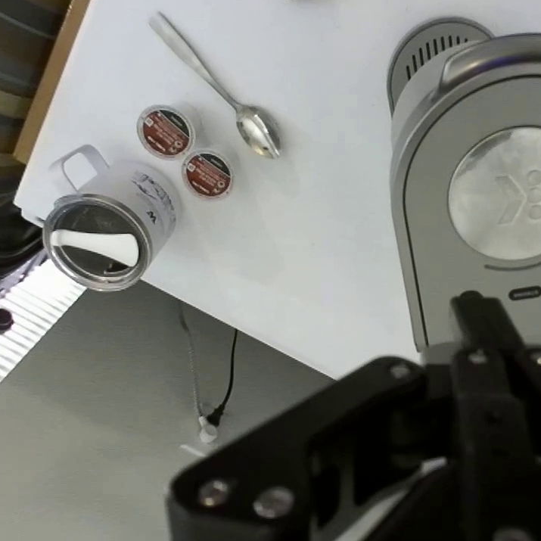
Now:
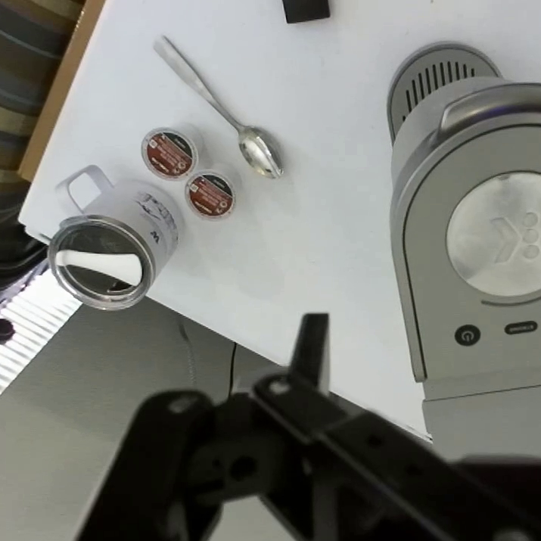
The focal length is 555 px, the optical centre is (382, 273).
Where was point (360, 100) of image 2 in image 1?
[359, 77]
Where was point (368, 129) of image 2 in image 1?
[367, 106]
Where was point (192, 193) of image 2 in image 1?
[189, 172]
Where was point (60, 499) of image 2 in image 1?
[60, 488]
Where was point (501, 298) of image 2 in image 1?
[505, 262]
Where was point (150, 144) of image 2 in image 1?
[146, 123]
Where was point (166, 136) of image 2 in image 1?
[163, 114]
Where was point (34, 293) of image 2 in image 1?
[33, 284]
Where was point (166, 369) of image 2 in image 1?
[166, 359]
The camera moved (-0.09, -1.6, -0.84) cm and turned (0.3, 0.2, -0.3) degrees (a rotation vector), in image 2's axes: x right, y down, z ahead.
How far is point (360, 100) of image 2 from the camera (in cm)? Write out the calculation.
In image 1: (359, 77)
Lens distortion: small
Without the rotation = (359, 77) rotated by (-0.3, -0.2, 0.3) degrees = (358, 80)
Shift in y = 80 - 100 = -20 px
Pixels from centre = 80 - 273 = -193 px
Depth = (focal length * move down - pixels from centre * move ahead) / shift = (555 * (-1.6) - (-193) * (-0.84)) / (-20) = (-888 - 162.12) / (-20) = -1050.12 / (-20) = 52.5 cm
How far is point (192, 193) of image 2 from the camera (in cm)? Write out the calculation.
In image 1: (189, 172)
Lens distortion: small
Without the rotation = (189, 172) rotated by (-0.3, -0.2, 0.3) degrees = (188, 174)
Shift in y = 174 - 193 = -19 px
Pixels from centre = 174 - 273 = -99 px
Depth = (focal length * move down - pixels from centre * move ahead) / shift = (555 * (-1.6) - (-99) * (-0.84)) / (-19) = (-888 - 83.16) / (-19) = -971.16 / (-19) = 51.1 cm
